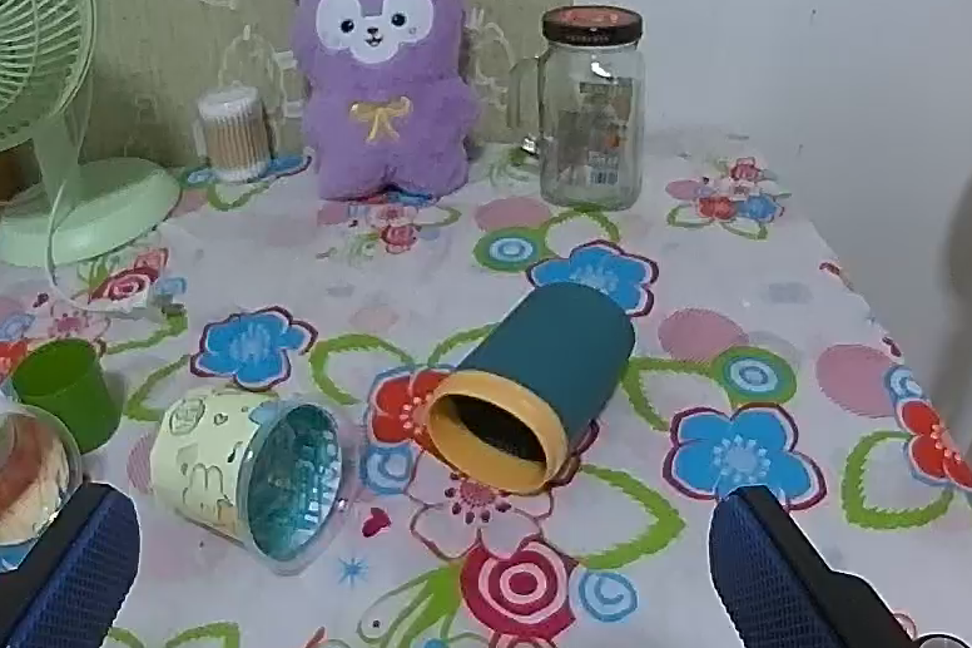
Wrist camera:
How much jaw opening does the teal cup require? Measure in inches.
2.6
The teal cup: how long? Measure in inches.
4.5
